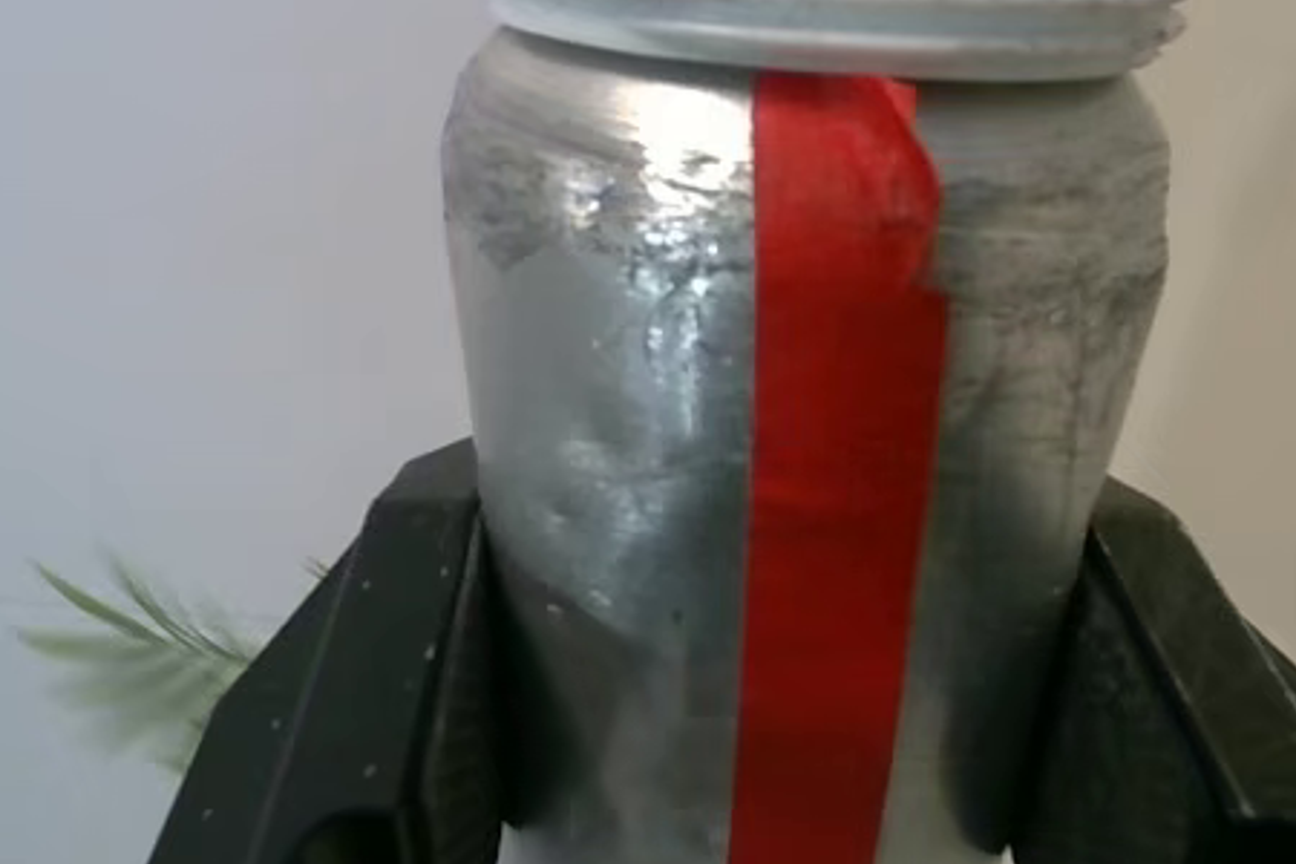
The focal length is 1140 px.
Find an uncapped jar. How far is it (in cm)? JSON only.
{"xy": [807, 540], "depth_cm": 6.2}
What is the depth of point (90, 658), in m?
0.59
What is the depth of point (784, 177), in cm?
5.8
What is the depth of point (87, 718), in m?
0.59
